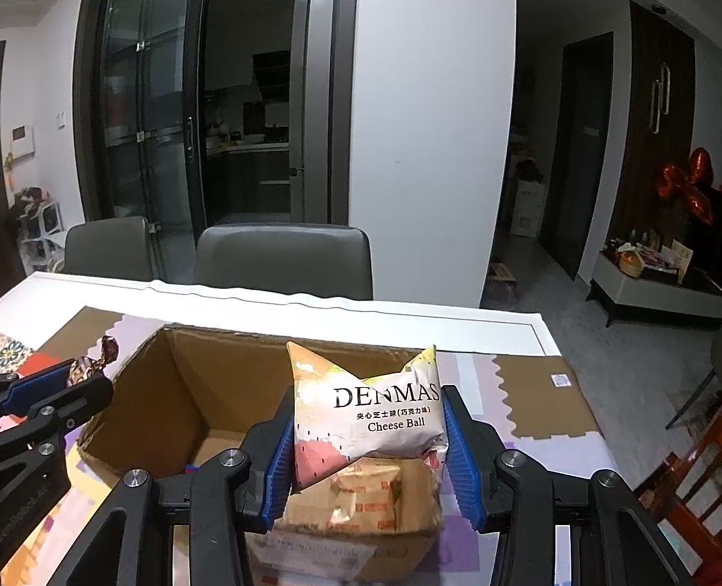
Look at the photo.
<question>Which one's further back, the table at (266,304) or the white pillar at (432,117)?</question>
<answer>the white pillar</answer>
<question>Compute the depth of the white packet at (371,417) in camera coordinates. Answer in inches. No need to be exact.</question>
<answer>4 in</answer>
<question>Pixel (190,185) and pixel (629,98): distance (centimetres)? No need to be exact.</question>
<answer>270 cm</answer>
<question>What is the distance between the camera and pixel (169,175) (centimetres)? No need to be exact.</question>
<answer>146 cm</answer>
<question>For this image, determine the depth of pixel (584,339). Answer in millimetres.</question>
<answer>1722 mm</answer>
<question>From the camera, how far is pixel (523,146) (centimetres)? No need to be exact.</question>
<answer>325 cm</answer>
